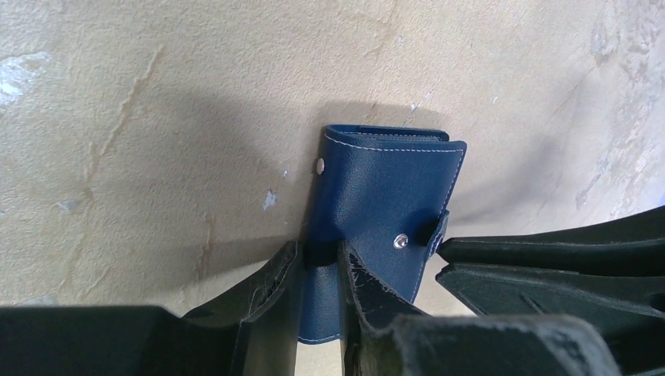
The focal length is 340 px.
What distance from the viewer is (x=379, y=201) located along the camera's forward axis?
147 millimetres

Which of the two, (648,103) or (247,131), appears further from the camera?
(648,103)

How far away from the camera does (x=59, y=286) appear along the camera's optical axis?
106 millimetres

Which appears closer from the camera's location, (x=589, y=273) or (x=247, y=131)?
(x=247, y=131)

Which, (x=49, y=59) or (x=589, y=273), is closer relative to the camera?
(x=49, y=59)

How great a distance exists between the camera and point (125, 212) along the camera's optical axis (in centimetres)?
10.8

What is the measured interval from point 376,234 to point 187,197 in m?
0.082

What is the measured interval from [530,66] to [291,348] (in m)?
0.197

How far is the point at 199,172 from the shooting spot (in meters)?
0.115

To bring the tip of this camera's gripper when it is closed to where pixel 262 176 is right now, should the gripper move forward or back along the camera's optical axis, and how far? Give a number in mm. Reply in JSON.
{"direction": "back", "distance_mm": 19}

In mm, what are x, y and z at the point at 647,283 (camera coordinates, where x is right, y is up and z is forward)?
(122, -36, 131)

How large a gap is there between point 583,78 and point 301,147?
0.221 metres

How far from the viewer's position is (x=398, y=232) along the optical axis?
161 millimetres

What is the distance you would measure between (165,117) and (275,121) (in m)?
0.036

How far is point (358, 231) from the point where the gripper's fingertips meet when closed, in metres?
0.019

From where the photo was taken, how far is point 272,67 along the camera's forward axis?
0.114m

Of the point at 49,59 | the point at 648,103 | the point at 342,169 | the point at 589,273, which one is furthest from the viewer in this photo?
the point at 648,103

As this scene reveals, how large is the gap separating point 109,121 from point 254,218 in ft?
0.196

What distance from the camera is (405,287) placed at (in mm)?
184

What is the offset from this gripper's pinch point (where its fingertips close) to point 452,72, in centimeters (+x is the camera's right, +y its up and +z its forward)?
(6.3, 8.2, 1.2)

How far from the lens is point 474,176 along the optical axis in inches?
8.31

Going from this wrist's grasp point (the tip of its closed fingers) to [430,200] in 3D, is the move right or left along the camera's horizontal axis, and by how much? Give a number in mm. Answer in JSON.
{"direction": "right", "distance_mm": 52}

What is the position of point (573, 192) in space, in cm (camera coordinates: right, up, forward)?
(22.5, -0.1, 31.8)

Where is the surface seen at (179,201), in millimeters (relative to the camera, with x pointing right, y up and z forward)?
(-54, -4, 116)

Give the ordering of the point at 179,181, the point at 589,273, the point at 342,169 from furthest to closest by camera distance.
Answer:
the point at 589,273
the point at 342,169
the point at 179,181

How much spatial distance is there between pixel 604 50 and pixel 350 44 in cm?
21.5

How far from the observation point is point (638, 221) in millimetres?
157
